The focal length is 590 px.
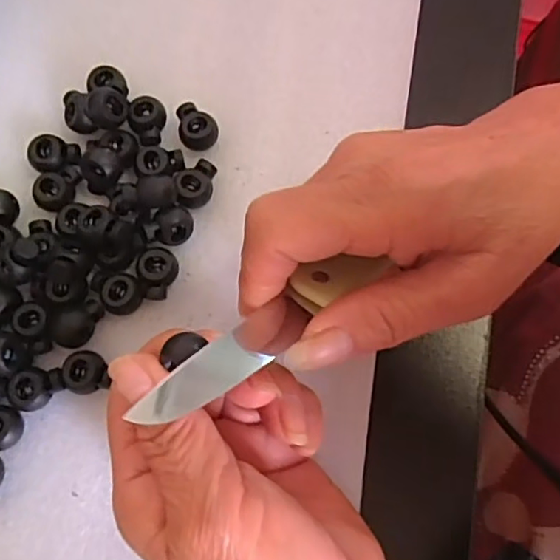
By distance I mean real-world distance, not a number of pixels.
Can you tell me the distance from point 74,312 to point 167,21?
0.170 metres

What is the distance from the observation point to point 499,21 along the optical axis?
1.454 feet

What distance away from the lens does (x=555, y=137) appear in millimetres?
215

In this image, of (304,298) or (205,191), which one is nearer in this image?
(304,298)

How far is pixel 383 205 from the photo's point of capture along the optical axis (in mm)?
182

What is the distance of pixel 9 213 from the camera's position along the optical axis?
277 millimetres

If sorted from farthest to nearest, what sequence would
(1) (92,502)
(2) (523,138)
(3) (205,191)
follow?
(3) (205,191)
(1) (92,502)
(2) (523,138)

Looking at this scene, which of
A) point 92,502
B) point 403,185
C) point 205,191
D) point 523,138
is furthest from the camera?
point 205,191

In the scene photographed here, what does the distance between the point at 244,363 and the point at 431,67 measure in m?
0.355

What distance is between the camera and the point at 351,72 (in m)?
0.315

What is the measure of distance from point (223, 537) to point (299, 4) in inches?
10.95

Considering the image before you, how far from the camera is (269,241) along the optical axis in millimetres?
187

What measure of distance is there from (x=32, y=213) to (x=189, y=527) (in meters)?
0.180

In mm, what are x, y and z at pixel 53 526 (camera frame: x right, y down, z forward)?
(-99, 108, 257)

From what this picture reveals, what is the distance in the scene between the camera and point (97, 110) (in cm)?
28.0

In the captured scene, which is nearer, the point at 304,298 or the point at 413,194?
the point at 413,194

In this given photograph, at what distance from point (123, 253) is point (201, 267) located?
37mm

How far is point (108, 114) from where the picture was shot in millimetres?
278

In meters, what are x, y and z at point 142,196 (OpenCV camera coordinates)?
(-0.062, -0.038, 0.266)

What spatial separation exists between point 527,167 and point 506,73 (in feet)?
0.948

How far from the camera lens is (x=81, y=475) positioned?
260mm

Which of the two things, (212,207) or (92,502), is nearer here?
(92,502)

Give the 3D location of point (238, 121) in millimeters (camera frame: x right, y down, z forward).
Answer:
(-22, -82, 304)
